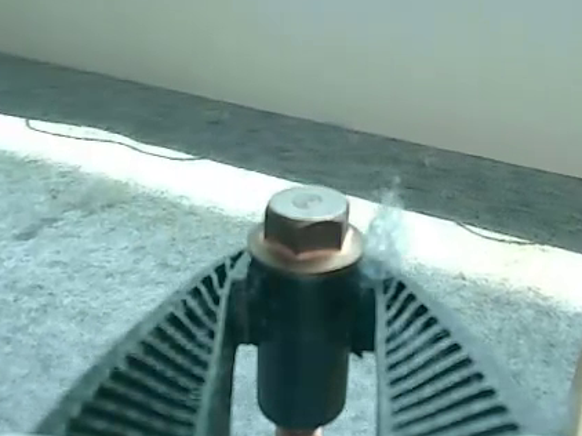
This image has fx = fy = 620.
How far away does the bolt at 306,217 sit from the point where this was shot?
It's roughly 0.11 m from the lens.

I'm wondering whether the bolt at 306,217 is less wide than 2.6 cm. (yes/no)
Yes.

